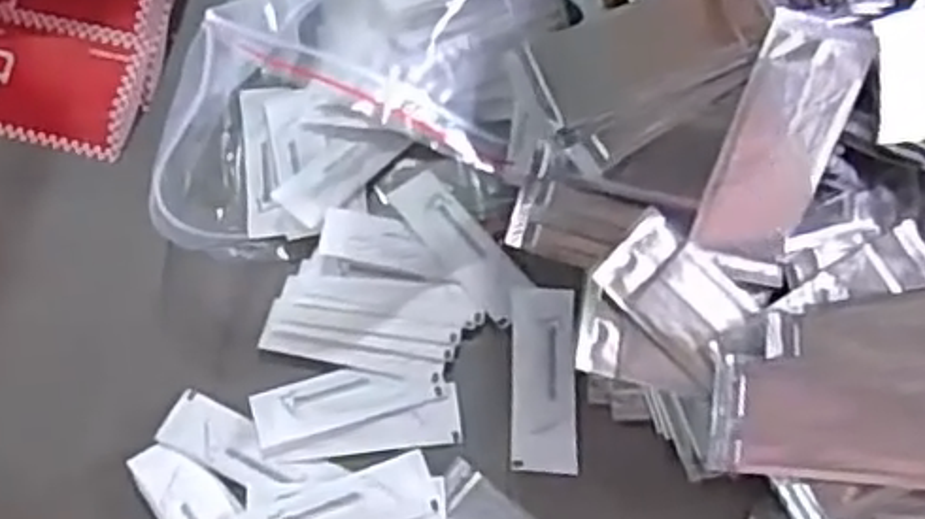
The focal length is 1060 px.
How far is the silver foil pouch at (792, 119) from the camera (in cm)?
48.0
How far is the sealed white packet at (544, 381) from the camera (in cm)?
51.4
